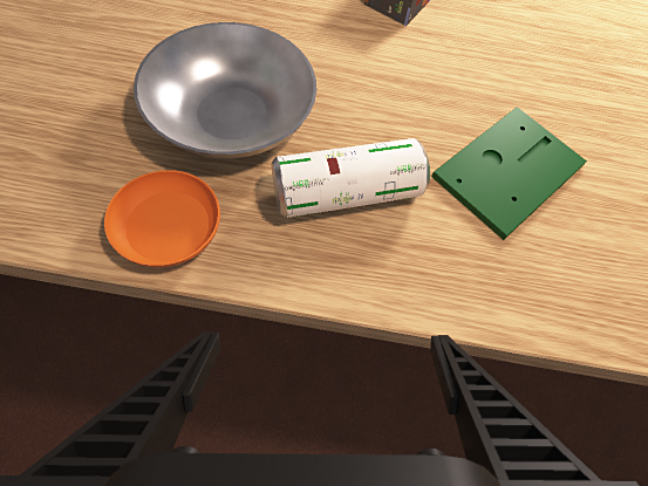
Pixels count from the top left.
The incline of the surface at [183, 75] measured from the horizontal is 41 deg.
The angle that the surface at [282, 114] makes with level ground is 32 deg.
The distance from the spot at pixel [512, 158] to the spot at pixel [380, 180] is 16 centimeters.
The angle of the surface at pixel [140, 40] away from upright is 90 deg.
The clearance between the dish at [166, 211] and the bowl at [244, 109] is 2 centimeters.
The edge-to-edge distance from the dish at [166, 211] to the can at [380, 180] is 5 centimeters.
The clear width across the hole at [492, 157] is 2 centimeters.
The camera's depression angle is 62 deg.
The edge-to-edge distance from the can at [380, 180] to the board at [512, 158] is 2 centimeters.
